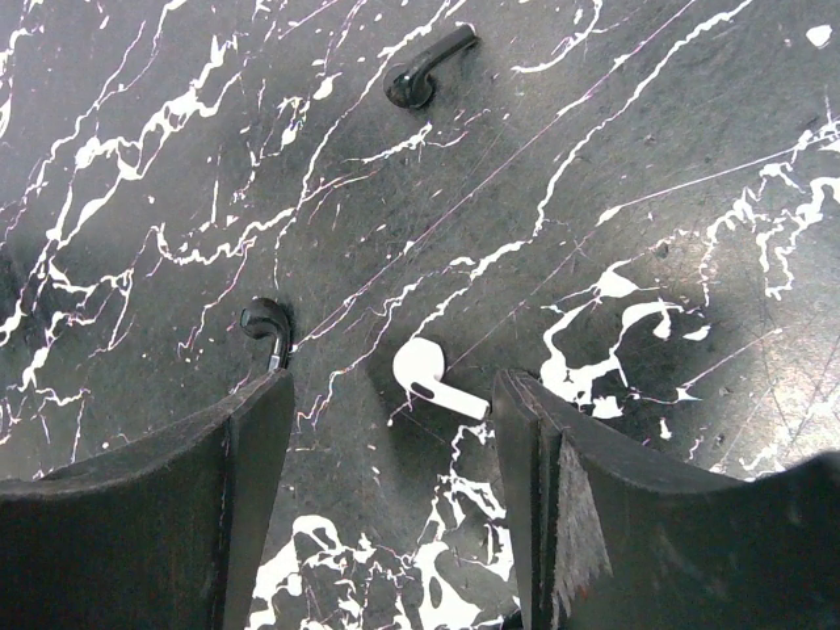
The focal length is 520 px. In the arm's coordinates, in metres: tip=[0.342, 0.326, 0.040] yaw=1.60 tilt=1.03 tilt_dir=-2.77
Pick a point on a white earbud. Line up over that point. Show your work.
White earbud: pixel (437, 378)
Spot straight below the gripper: (405, 376)
Error right in the image ~ 0.008 m
Error up in the image ~ -0.001 m
Image right, in the arm's axes = (cos(yaw), sin(yaw)) = (cos(1.60), sin(1.60)) = (-0.029, 1.000)
Image up, in the arm's axes = (-sin(yaw), cos(yaw)) = (-1.000, -0.029)
Move = error right * image right + error up * image up = 0.008 * (-0.029, 1.000) + (-0.001) * (-1.000, -0.029) = (0.001, 0.008) m
Goal = tip + move = (0.342, 0.326) + (0.001, 0.008) = (0.343, 0.334) m
Length of the move = sqrt(0.001**2 + 0.008**2) = 0.008 m
Lined up to begin with (within 0.02 m)? 0.008 < 0.02, so yes
